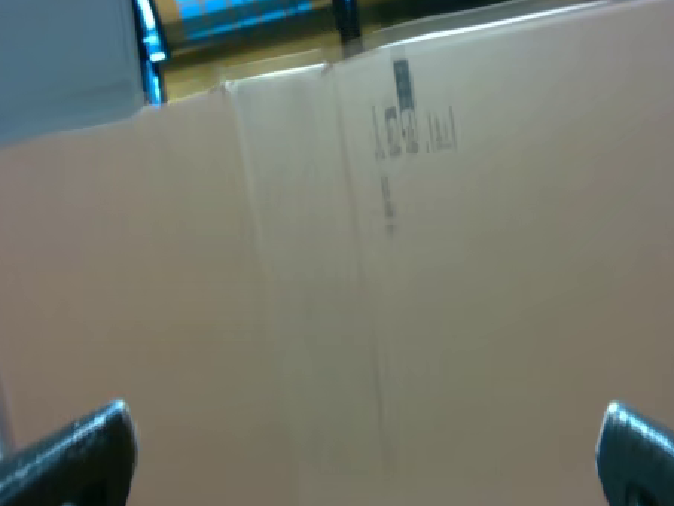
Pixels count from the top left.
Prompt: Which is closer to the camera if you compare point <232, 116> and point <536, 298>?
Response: Point <536, 298>.

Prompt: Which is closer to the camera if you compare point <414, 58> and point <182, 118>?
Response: Point <414, 58>.

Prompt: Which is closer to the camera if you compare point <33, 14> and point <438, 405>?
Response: Point <438, 405>.

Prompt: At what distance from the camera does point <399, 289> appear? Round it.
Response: 67 centimeters.

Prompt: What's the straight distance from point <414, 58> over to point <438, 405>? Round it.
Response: 47 centimeters.

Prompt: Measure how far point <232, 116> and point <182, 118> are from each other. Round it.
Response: 8 centimeters.

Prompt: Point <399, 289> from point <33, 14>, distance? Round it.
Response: 186 centimeters.

